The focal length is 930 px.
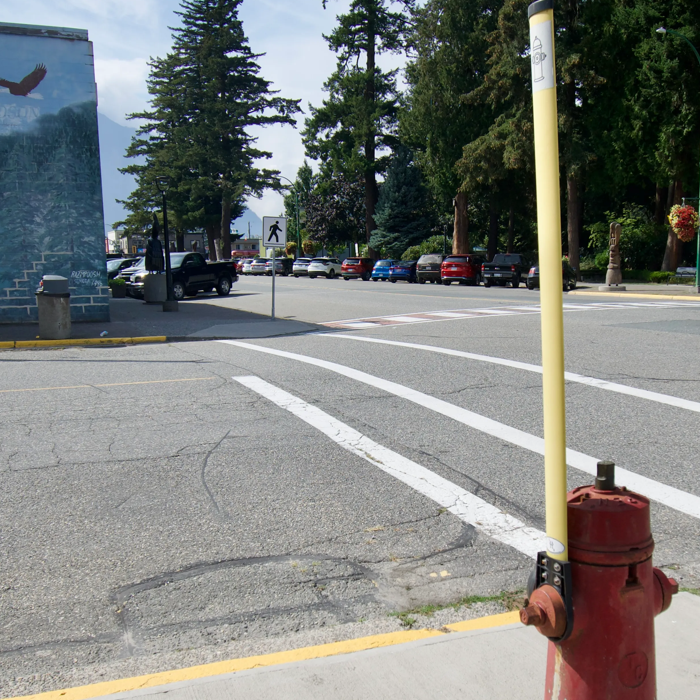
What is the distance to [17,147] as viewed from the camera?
20.4 meters

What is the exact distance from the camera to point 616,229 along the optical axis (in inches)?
1376

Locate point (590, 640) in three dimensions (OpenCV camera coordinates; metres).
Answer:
(0.58, 0.70, 2.17)

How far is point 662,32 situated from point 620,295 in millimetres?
12974

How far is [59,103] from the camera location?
20.7 metres

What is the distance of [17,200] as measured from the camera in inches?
806

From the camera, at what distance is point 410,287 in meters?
38.8

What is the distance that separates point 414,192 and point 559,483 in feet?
219

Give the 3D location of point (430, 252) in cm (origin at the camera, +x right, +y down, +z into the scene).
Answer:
(531, -640, 6112)

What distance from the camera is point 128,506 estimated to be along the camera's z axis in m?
6.01

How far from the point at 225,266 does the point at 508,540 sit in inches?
1192

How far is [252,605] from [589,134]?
42085mm

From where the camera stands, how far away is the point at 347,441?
7.55 metres

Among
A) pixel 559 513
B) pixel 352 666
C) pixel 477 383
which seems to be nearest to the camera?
pixel 559 513

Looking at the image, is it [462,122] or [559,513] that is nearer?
[559,513]

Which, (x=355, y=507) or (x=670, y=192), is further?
(x=670, y=192)

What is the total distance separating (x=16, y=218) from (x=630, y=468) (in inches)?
672

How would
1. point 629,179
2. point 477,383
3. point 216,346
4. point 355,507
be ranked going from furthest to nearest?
point 629,179
point 216,346
point 477,383
point 355,507

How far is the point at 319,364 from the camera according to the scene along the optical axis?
12086 mm

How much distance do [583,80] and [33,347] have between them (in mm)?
32046

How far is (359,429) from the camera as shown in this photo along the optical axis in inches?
314

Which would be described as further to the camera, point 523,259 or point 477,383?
point 523,259

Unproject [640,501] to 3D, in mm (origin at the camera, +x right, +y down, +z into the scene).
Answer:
(699, 365, 2179)
